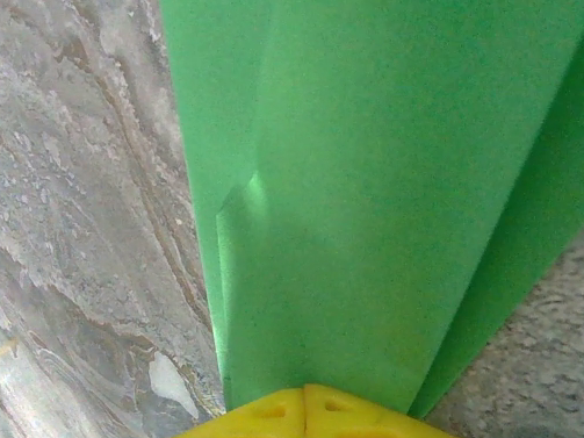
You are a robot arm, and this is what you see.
A straight line from the surface at column 58, row 243 to the surface at column 336, row 437 would be 0.120 m long.
The surface at column 336, row 437 has a depth from the camera of 0.068 m.
In this image, the depth of the surface at column 337, row 141 is roughly 0.071 m.
Subtracting the depth of the surface at column 304, row 99 from that of the surface at column 83, row 157 gives 0.051 m.
